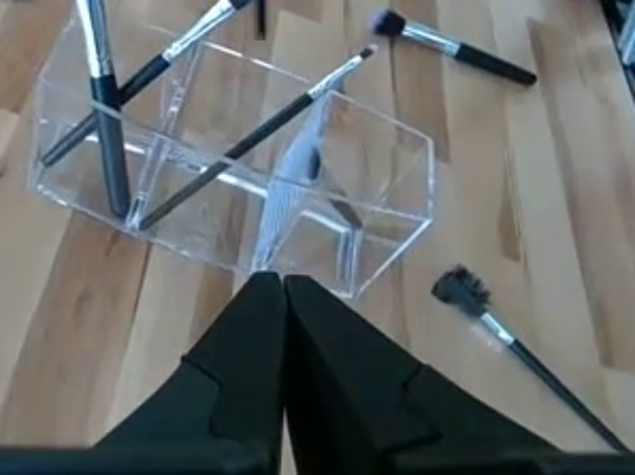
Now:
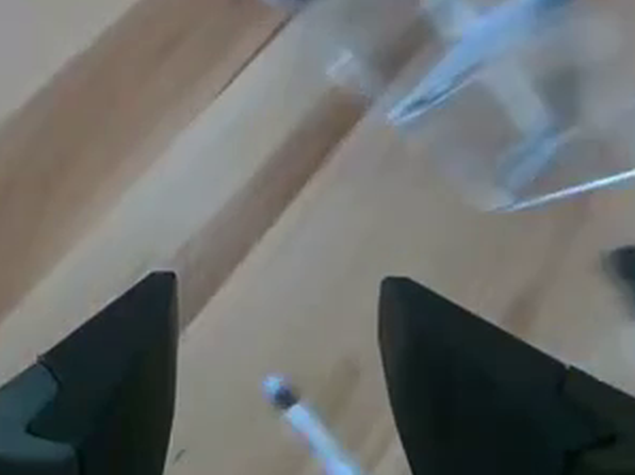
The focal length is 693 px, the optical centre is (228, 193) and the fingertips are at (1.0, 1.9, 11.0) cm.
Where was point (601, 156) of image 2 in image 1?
[392, 229]
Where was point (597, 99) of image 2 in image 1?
[365, 200]
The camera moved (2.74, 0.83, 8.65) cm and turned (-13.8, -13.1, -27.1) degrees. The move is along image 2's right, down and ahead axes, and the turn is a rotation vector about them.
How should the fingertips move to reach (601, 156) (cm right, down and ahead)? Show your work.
In image 1: (392, 229)
Lens distortion: small, but the point shifts too little to triangulate reliably
Estimated depth ≈ 29.4 cm
Right of the camera ≈ 16.0 cm
Down from the camera ≈ -1.6 cm
From the fingertips = (right, down, depth) - fingertips = (16.0, -1.6, 29.4) - (1.0, 1.9, 11.0) = (15.0, -3.5, 18.4) cm
Between the fingers? no
